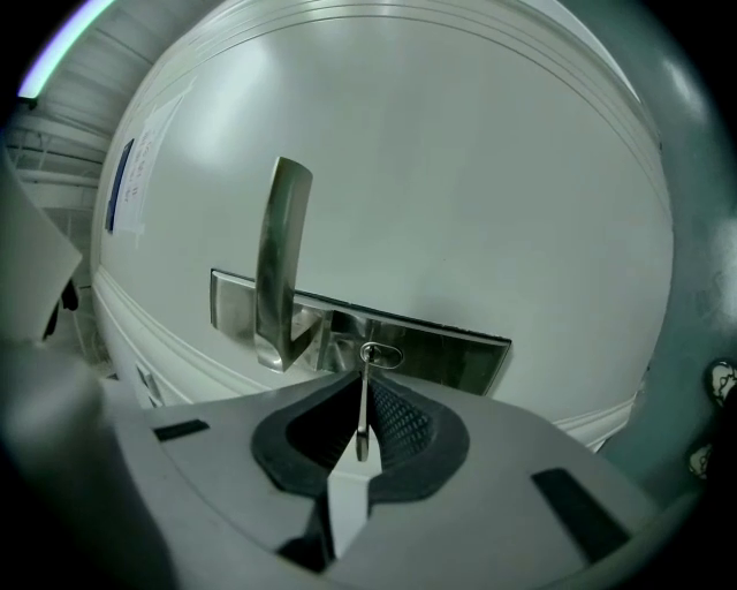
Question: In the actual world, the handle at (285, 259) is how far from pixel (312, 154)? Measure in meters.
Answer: About 0.119 m apart.

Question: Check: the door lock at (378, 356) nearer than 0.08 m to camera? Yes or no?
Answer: no

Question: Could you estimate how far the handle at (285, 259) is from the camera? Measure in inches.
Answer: Somewhere near 3.5 in.

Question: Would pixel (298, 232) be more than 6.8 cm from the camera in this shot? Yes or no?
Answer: yes

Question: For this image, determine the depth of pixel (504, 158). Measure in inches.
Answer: Depth: 4.7 in.

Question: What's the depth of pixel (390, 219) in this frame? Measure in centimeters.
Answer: 13.8 cm.

